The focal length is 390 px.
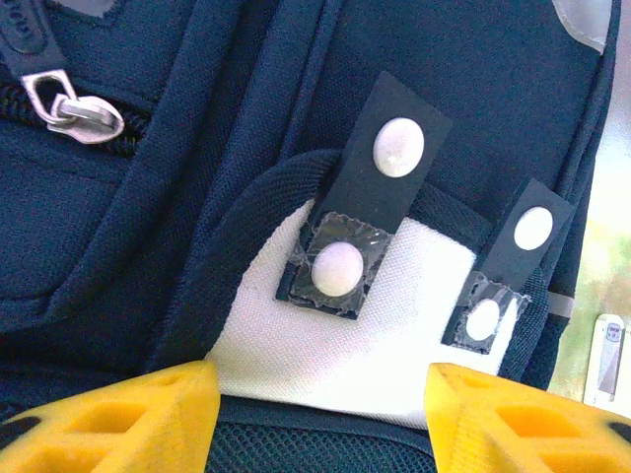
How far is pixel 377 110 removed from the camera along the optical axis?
0.325ft

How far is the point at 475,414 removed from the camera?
66 mm

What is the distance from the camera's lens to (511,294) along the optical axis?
0.139m

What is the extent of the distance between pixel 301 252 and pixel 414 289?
41mm

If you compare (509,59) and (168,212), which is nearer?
(168,212)

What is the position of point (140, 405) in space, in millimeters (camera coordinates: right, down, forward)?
(-32, 31, 71)

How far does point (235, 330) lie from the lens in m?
0.100

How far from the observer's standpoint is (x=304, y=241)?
101 millimetres

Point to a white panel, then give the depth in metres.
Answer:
(296, 345), 0.108 metres

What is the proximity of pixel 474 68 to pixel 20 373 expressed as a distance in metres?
0.158

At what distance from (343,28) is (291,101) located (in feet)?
0.094

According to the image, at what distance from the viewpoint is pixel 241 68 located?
0.343ft

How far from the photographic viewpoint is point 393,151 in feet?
0.335

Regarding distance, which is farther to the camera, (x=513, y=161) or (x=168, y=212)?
(x=513, y=161)

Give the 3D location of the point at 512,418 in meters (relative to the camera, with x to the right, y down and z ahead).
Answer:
(0.036, 0.034, 0.071)

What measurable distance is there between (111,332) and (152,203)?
0.034 m

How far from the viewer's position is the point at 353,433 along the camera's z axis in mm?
113

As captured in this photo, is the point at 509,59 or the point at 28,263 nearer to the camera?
the point at 28,263
